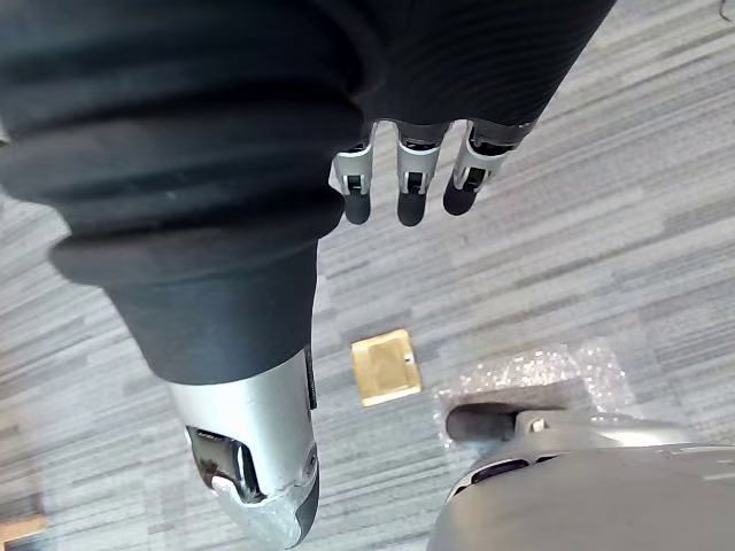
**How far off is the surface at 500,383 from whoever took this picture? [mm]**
564

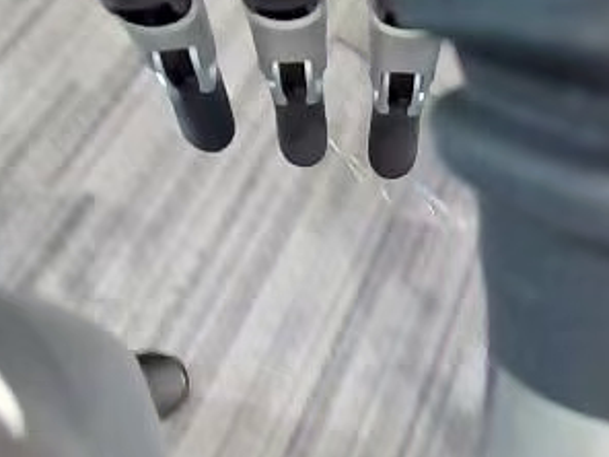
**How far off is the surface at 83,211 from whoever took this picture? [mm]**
596

